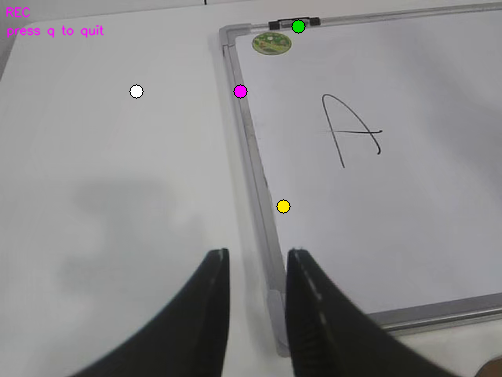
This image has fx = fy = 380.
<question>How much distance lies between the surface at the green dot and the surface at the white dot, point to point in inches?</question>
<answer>10.3 in</answer>
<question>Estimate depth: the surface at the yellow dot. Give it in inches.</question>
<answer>14.8 in</answer>
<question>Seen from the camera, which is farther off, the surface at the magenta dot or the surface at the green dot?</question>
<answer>The surface at the green dot</answer>
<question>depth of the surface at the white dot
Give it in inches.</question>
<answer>19.3 in</answer>
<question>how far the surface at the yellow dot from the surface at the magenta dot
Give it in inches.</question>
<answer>7.1 in</answer>
